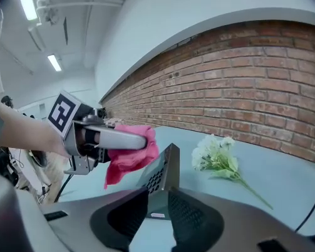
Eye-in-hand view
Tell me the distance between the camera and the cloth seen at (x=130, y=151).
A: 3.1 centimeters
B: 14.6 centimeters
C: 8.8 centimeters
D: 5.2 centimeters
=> B: 14.6 centimeters
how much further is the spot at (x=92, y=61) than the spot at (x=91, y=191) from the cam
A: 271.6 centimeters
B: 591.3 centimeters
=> A: 271.6 centimeters
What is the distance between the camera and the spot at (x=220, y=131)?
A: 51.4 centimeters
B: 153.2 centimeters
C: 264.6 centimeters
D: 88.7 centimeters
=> A: 51.4 centimeters
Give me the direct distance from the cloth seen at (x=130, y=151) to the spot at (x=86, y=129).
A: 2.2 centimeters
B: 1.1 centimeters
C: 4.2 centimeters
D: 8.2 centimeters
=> D: 8.2 centimeters
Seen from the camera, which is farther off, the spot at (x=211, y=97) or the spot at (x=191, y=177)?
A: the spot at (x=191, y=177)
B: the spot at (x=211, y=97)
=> B: the spot at (x=211, y=97)
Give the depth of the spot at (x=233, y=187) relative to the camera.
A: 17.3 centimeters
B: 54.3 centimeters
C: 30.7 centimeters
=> A: 17.3 centimeters
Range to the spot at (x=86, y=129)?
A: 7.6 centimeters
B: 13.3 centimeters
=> B: 13.3 centimeters
